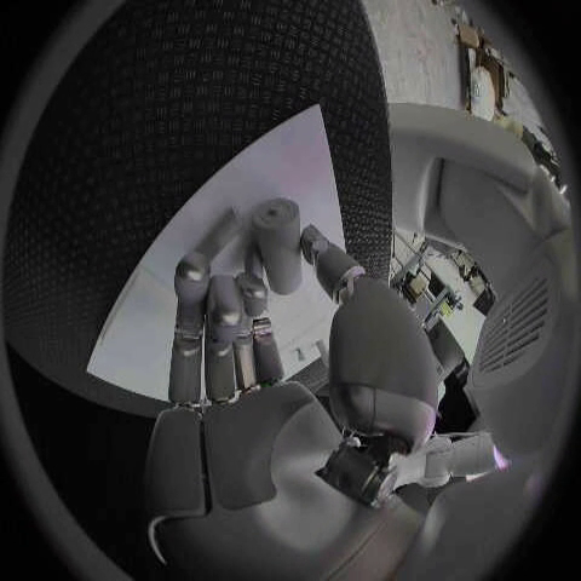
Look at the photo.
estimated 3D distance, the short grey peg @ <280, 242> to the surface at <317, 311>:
15.7 centimeters
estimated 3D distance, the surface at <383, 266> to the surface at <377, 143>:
19.8 centimeters
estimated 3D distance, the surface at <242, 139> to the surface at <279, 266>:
8.4 centimeters
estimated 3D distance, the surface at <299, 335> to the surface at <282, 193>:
20.4 centimeters
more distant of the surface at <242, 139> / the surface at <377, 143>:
The surface at <377, 143>
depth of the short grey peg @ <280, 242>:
12.0 centimeters
